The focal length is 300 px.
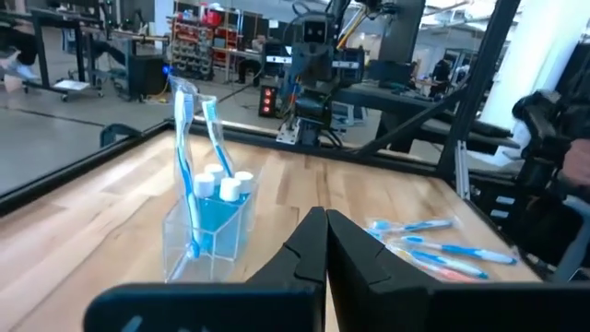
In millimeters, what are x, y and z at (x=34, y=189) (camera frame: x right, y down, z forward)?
(-372, 29, 418)

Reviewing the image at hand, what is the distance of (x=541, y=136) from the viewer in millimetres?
737

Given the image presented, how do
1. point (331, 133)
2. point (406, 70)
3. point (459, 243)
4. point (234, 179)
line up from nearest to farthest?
point (234, 179), point (459, 243), point (331, 133), point (406, 70)

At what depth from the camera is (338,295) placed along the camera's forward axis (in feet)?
0.274

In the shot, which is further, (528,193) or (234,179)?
(528,193)

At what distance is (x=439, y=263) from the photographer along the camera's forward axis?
0.437 metres

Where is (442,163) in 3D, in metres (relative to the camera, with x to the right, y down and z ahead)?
(0.376, -0.014, 0.768)

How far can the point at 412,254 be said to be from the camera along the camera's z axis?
0.449 meters

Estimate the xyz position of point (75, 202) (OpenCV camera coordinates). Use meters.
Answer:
(-0.325, 0.048, 0.432)

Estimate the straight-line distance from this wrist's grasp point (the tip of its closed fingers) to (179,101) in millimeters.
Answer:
232

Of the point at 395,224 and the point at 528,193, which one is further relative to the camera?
the point at 528,193

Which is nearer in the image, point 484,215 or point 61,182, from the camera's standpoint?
point 61,182

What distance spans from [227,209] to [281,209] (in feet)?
0.583

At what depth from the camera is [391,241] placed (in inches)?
18.79

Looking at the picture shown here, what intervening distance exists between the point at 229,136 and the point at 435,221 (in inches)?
20.95

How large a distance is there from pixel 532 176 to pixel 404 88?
2.141 ft

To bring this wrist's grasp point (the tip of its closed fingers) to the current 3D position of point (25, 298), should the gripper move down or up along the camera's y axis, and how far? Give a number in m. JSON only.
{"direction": "down", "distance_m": 0.110}

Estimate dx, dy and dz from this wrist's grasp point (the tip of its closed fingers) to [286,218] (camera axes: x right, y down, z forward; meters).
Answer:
(-0.029, 0.062, 0.386)

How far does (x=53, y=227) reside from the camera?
0.382 meters

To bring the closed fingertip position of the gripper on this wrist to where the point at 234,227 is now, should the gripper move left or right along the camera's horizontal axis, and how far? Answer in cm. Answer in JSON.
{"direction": "left", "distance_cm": 8.1}

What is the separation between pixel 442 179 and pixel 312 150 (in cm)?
34.8

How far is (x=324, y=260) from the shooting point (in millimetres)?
70

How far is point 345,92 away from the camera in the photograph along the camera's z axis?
109.8cm

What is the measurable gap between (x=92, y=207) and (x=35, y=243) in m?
0.083

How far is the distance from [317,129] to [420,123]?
270mm

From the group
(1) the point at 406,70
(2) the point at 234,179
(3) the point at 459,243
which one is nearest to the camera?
(2) the point at 234,179

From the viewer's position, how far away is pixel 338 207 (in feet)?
1.826
